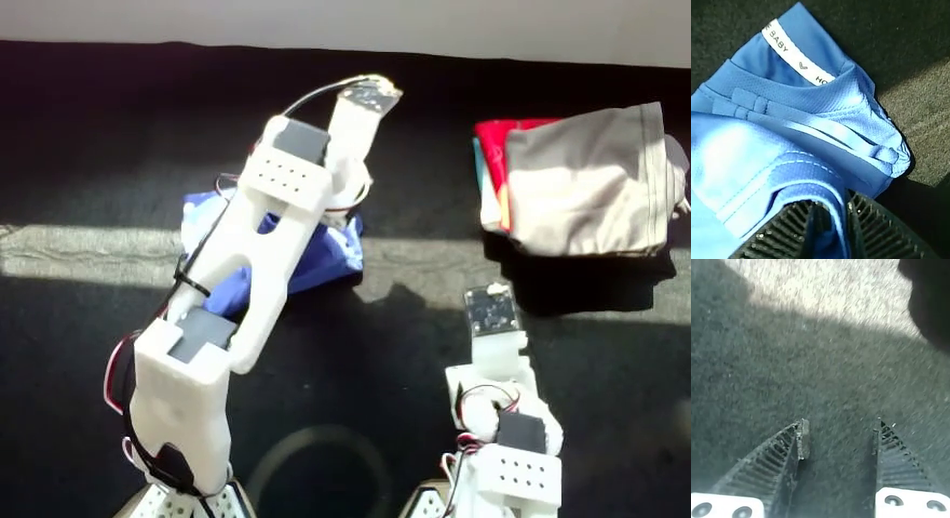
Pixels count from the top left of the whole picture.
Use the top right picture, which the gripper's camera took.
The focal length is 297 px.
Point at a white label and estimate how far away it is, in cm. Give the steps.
Location: (793, 56)
Edge pixels: (766, 26), (824, 84)
Size in the image = √((824 - 766)² + (84 - 26)²) = 82 px
Actual size ≈ 4.6 cm
Depth = focal length · actual size / size in the image = 297 · 4.6 / 82 = 16.7 cm
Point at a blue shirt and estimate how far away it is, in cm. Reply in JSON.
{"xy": [777, 150], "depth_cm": 14.3}
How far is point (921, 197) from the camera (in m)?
0.193
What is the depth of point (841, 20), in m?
0.170
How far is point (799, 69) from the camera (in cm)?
17.2
